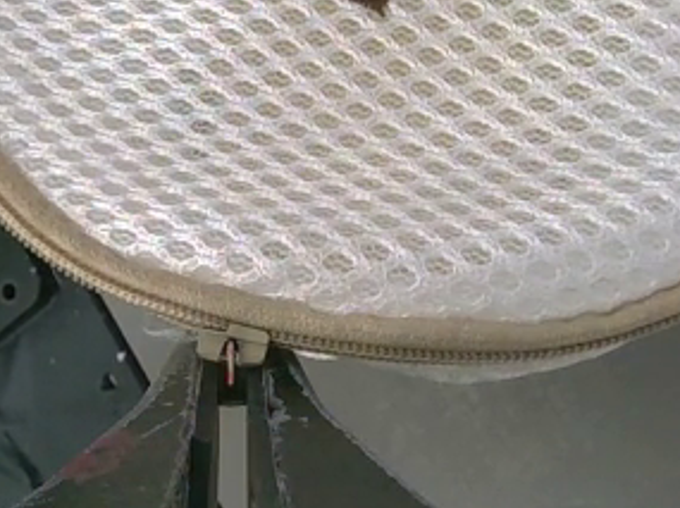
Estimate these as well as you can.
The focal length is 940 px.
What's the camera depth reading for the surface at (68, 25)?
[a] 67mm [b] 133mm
[b]
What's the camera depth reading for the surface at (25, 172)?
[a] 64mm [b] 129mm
[b]
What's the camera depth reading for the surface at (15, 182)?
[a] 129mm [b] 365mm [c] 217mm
[a]
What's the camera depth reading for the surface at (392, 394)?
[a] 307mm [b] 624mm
[a]
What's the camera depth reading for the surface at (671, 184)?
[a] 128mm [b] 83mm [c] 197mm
[a]
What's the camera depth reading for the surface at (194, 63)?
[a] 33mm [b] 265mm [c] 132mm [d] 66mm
[c]
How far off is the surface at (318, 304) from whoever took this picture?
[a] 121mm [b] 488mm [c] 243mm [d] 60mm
[a]
